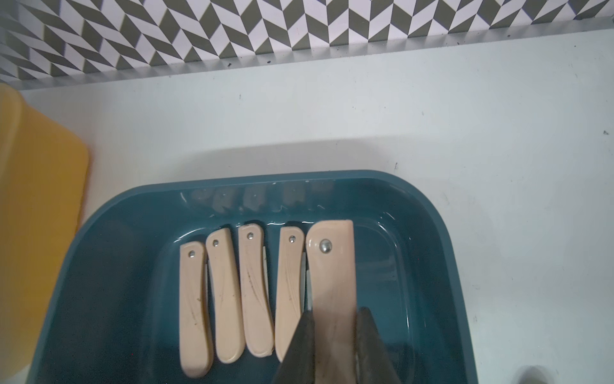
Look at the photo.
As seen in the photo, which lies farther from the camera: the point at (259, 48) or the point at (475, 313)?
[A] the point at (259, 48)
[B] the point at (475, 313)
[A] the point at (259, 48)

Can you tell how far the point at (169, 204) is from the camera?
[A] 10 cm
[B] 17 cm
[B] 17 cm

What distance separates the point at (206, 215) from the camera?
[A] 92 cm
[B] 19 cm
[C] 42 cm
[B] 19 cm

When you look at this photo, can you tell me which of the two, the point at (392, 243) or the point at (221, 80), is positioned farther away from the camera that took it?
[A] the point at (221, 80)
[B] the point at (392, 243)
[A] the point at (221, 80)

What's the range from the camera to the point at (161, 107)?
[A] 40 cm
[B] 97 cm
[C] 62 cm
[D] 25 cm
[D] 25 cm

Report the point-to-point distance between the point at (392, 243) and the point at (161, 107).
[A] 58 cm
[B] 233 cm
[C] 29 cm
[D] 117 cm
[C] 29 cm

